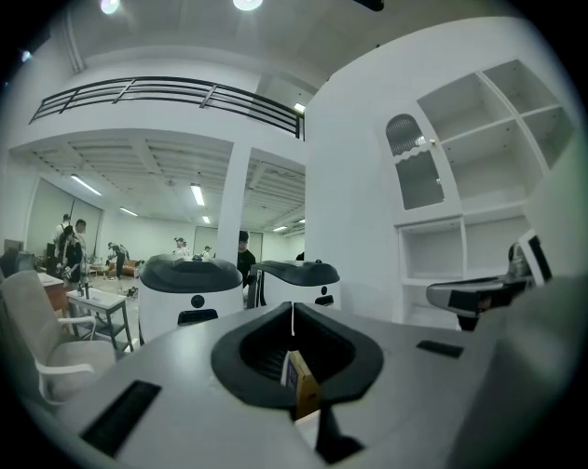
- What's the depth to point [366, 240]? Answer in cm. Number only.
= 99
- Give me the depth of point [166, 168]. Answer in cm. Number only.
= 201
- i need the depth for point [260, 151]
Answer in cm. Number only.
= 158
- I'd like to know the distance between point [366, 263] and point [366, 240]. Answer in cm. Number only.
= 17
- I need to know which of point [327, 205] and point [179, 196] is farther from the camera.
= point [179, 196]
- Between point [166, 168] and point [260, 151], what's the distance? Answer in cm. Number only.
= 212
